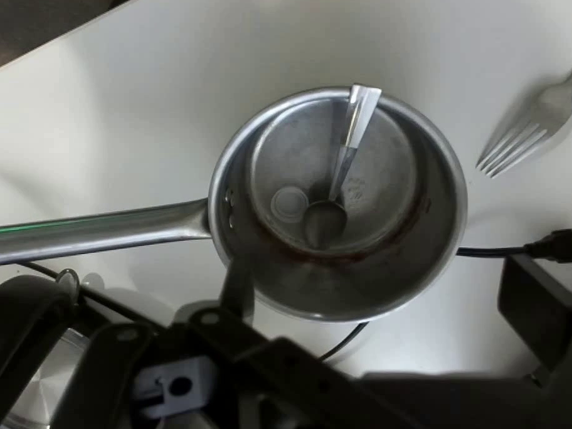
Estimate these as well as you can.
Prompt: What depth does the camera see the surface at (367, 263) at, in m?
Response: 0.353

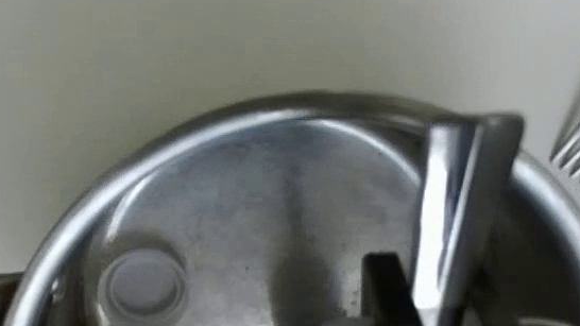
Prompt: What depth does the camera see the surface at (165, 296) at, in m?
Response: 0.222

